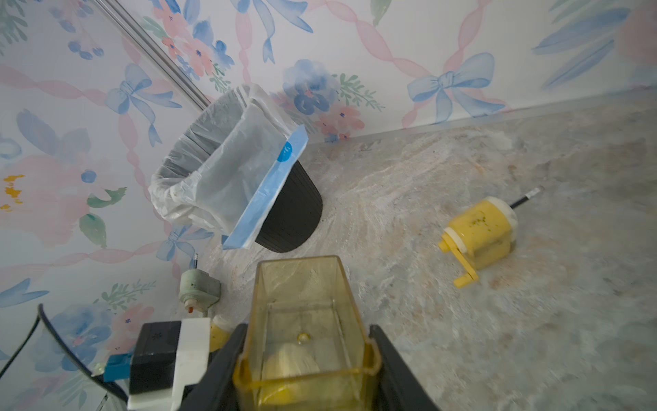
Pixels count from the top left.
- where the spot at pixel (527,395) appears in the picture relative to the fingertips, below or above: below
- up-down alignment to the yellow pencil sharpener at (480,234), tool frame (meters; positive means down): 0.064
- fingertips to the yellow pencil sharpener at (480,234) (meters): 0.268
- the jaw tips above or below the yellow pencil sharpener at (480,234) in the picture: below
